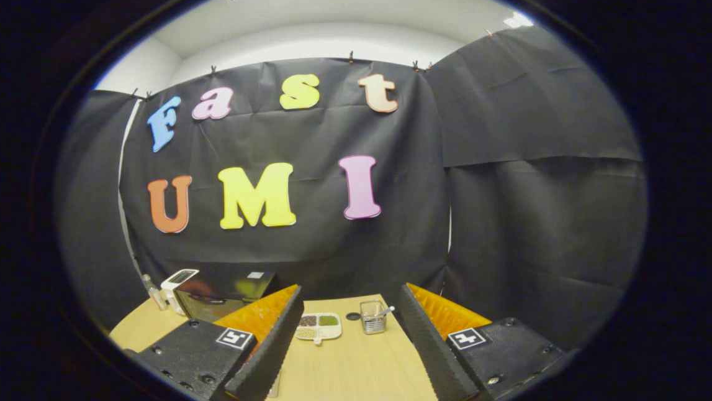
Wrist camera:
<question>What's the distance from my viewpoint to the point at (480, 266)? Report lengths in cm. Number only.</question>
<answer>68.3</answer>
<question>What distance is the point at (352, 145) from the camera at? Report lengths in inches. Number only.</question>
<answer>34.5</answer>
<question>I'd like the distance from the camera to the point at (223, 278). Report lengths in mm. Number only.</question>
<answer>550</answer>
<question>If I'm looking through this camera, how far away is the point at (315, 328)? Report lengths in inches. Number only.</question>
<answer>20.6</answer>
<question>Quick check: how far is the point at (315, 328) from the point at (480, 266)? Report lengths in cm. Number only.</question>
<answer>70.7</answer>
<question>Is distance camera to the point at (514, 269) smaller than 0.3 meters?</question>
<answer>no</answer>
